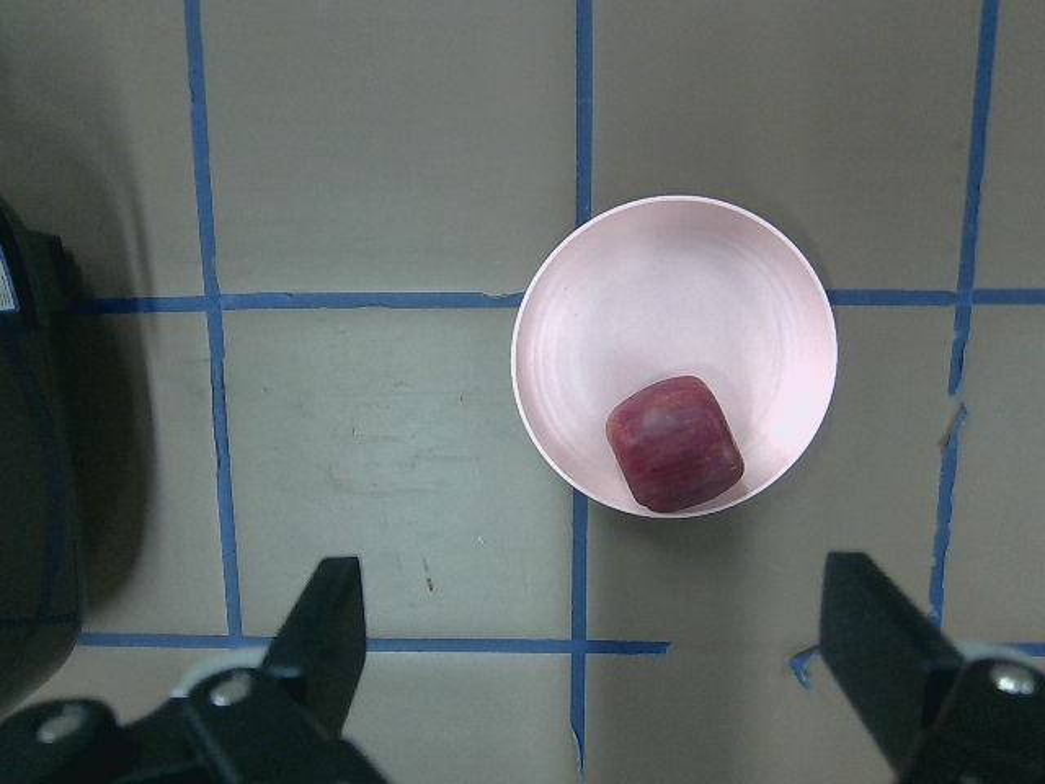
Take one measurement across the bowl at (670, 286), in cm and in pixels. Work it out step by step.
Actual span ≈ 19.8 cm
Opposite edges: (511, 356), (836, 356)
Apparent span = 836 - 511 = 325 px
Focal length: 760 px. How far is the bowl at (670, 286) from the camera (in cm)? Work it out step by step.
Distance from the camera = focal length · actual span / apparent span = 760 · 19.8 / 325 = 46.3 cm
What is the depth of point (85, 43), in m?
0.470
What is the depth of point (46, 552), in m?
0.454
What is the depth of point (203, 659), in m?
0.538
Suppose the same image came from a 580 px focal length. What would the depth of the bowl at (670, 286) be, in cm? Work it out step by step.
Distance from the camera = focal length · actual span / apparent span = 580 · 19.8 / 325 = 35.3 cm
